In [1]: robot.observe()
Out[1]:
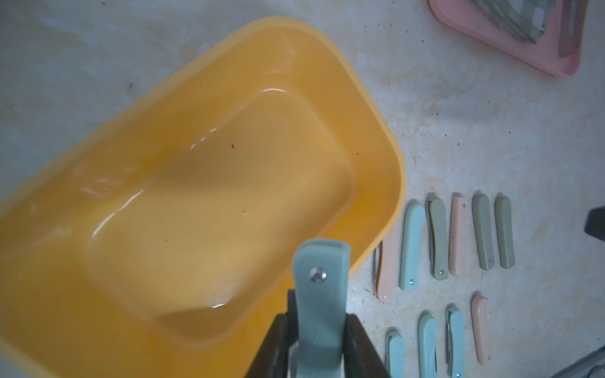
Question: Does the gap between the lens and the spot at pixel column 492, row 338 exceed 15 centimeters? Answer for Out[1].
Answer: Yes

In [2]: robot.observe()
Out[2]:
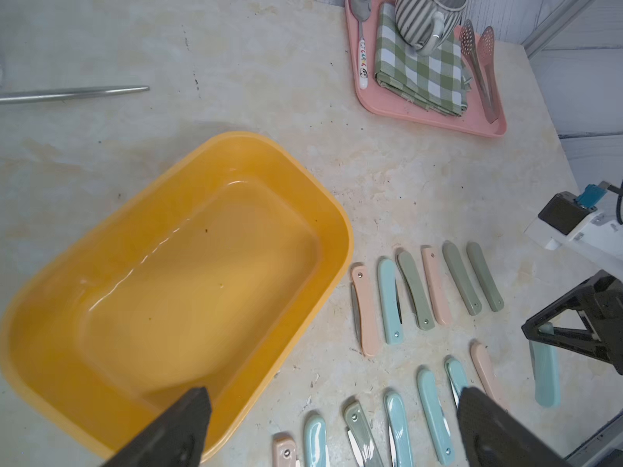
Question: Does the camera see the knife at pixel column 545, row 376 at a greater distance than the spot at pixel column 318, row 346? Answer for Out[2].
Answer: Yes

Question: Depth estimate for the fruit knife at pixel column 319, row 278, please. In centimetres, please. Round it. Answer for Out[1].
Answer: 7

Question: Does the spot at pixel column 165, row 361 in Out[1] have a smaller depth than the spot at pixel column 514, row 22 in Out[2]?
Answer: Yes

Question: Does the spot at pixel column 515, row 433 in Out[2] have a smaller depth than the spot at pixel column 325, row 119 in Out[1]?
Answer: Yes

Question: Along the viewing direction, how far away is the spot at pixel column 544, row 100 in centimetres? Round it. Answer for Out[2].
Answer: 60

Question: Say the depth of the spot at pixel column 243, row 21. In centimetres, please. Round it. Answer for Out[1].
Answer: 19

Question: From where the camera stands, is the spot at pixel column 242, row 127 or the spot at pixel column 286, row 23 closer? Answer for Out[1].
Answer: spot at pixel column 286, row 23

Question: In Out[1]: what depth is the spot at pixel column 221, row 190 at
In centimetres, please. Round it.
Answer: 18

